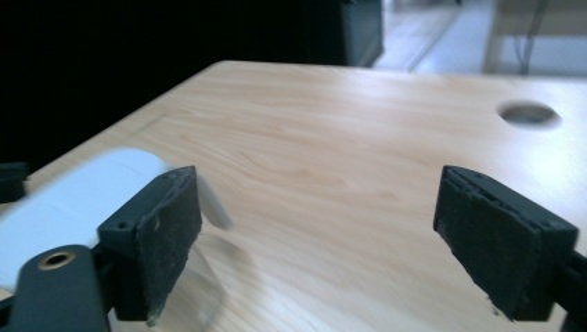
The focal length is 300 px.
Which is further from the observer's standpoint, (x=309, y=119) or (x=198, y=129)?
(x=198, y=129)

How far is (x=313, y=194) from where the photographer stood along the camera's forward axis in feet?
0.934

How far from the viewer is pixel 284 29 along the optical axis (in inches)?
51.51

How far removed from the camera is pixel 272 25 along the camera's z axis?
4.216 feet

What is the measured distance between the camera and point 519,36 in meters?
1.142

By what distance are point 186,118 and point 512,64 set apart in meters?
1.381

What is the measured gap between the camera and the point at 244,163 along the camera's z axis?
0.345 meters

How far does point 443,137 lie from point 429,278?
164mm

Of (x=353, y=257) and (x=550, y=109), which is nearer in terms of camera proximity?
(x=353, y=257)

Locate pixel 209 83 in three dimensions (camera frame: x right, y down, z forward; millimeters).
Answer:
(-156, -154, 563)

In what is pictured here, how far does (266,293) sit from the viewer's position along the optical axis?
217mm

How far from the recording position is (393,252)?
0.728 feet

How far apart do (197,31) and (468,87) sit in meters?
0.979

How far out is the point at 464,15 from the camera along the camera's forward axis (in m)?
2.278

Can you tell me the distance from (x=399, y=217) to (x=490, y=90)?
0.230m

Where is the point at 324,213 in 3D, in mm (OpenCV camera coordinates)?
(28, 42, 264)

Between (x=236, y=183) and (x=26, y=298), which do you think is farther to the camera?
(x=236, y=183)

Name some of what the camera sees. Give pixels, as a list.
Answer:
- blurred lid [75, 198]
